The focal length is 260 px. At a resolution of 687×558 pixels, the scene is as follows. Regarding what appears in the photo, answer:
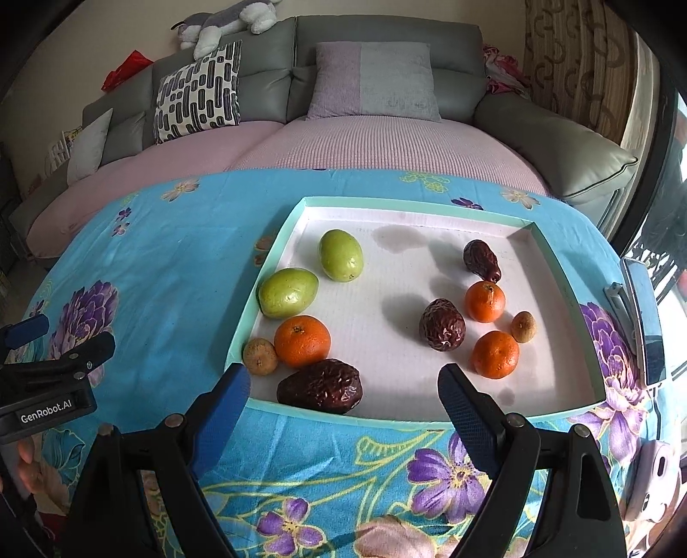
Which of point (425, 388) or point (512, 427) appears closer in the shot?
point (512, 427)

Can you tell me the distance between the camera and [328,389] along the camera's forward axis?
147 millimetres

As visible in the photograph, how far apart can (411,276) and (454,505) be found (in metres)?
0.20

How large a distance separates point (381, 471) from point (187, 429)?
4.90 inches

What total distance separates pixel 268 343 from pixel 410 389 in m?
0.10

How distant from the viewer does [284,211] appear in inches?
12.85

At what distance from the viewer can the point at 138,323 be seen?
0.21 metres

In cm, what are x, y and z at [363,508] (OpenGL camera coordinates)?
(1.3, -13.0, -12.2)

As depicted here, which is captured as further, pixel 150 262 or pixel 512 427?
pixel 150 262

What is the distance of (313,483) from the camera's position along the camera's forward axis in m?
0.13

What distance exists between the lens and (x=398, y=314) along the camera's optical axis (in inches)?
8.41

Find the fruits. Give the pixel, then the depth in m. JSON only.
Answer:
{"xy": [303, 341], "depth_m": 0.168}

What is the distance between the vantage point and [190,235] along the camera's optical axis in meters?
0.31

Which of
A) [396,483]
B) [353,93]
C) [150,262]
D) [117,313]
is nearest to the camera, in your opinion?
[396,483]

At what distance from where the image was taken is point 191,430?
2.51 inches

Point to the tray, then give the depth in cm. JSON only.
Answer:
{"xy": [559, 276], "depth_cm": 20.7}

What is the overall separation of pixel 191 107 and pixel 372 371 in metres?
1.02

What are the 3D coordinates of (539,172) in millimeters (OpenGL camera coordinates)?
(469, 294, -447)

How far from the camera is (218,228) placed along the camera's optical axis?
1.025 feet
